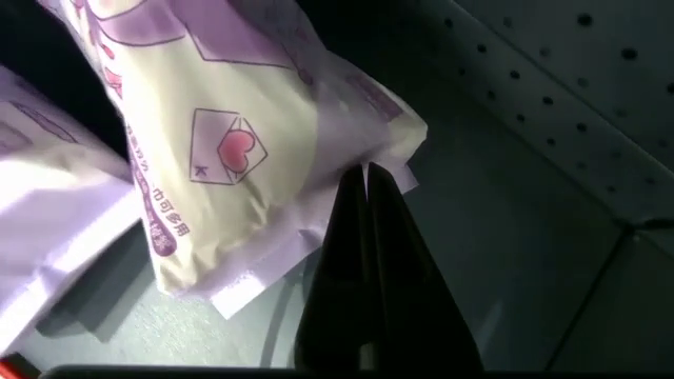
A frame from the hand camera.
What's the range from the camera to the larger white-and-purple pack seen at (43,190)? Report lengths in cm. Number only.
11.3
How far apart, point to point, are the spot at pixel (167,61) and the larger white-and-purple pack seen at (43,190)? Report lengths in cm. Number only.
6.3
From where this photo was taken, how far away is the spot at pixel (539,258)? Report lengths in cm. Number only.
22.1
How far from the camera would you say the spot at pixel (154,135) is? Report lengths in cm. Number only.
9.8
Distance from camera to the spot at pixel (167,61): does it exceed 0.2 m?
No
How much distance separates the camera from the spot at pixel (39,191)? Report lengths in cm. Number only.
11.2
